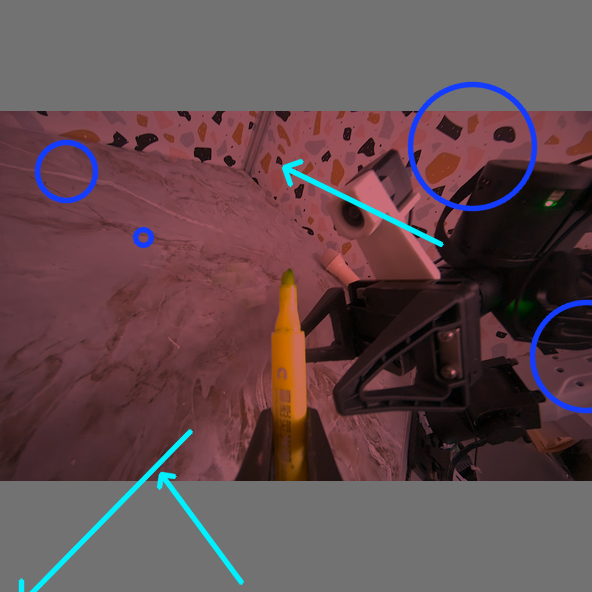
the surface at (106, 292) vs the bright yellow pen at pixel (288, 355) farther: the surface at (106, 292)
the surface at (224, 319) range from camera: 28.8 centimetres
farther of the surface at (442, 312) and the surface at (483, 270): the surface at (483, 270)
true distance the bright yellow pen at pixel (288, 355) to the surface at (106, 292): 25.2 centimetres
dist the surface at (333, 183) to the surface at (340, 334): 56.0 centimetres
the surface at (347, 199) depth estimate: 13.4 centimetres
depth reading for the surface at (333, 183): 61.6 centimetres
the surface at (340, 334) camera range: 19.5 centimetres
